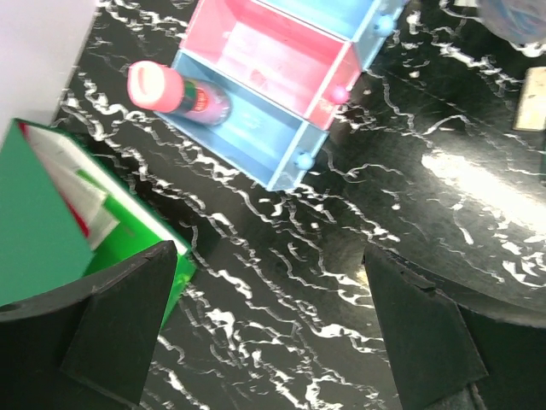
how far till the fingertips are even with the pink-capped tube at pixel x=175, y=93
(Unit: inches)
8.0 in
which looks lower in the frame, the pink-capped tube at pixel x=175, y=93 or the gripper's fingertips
The gripper's fingertips
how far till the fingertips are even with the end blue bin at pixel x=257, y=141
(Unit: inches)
9.4 in
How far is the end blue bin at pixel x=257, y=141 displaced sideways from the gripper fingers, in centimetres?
2.0 cm to the left
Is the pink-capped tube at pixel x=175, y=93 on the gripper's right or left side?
Left
